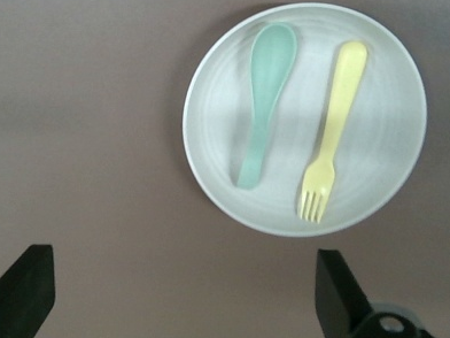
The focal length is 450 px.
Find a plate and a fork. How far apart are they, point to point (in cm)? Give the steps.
Plate: at (379, 148), depth ≈ 38.8 cm
Fork: at (318, 179), depth ≈ 39.5 cm
Gap across the image ≈ 5.9 cm
Depth gap = 39.5 - 38.8 = 0.7 cm
Distance = √(gap across the image² + depth gap²) = √(5.9² + 0.7²) = 5.9 cm
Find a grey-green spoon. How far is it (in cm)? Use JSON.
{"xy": [274, 45], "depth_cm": 35.1}
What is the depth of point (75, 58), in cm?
37.4
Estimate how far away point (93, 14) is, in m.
0.36
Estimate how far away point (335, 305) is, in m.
0.12
